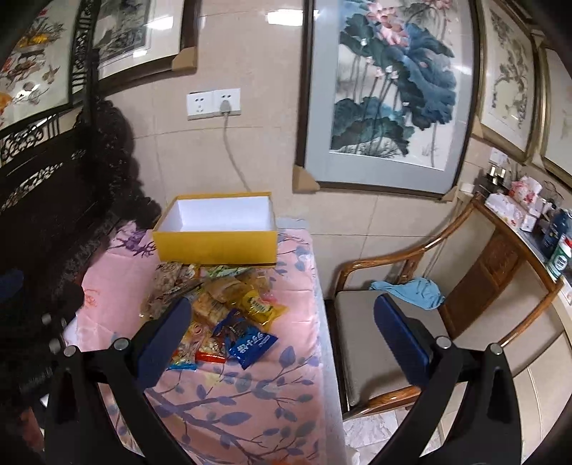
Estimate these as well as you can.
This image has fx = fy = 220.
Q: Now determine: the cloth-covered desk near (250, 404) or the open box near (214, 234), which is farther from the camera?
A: I think the open box.
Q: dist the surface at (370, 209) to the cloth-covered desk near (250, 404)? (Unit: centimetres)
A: Close to 75.2 cm.
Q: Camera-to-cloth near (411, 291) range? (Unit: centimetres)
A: The depth is 81.3 cm.
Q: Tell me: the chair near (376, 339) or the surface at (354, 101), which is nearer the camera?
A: The surface at (354, 101), I think.
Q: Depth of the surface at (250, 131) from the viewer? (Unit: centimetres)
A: Its depth is about 62.3 cm.
